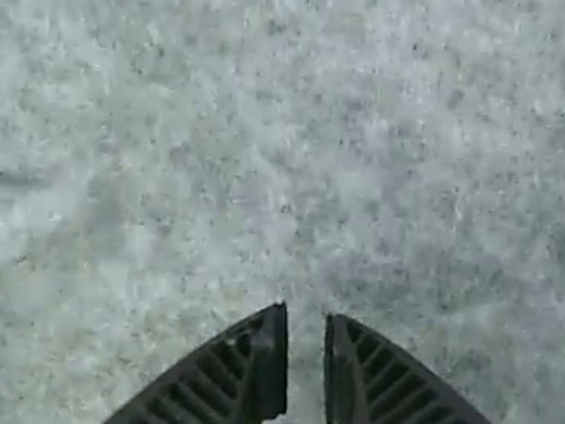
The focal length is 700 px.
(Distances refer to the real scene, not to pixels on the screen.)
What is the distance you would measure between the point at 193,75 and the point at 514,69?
0.070m

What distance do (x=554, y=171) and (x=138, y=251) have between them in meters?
0.090

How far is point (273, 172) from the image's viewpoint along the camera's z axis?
15.2 centimetres

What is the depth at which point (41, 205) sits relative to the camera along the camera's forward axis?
0.503 ft

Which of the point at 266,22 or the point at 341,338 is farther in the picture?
the point at 266,22

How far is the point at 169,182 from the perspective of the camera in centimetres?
15.3

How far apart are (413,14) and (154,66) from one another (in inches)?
2.28

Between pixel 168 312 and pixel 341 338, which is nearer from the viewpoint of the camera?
pixel 341 338

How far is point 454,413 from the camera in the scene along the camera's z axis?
0.098m

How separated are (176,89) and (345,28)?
0.128 ft

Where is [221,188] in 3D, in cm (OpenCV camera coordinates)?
(-1.3, -0.5, 15.2)

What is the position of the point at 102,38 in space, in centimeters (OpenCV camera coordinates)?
(-3.9, -3.8, 15.8)

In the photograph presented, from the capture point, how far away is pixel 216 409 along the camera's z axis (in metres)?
0.106

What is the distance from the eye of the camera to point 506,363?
14.3 cm

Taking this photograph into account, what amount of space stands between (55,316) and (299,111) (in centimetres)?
6.6

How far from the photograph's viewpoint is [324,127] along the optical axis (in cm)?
15.2

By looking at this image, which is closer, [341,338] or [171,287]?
[341,338]

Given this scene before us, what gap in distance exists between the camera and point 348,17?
0.510 ft

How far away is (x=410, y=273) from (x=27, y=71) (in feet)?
0.303

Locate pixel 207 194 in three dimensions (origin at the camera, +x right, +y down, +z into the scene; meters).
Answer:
(-0.016, -0.004, 0.152)

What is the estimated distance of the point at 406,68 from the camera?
0.501ft
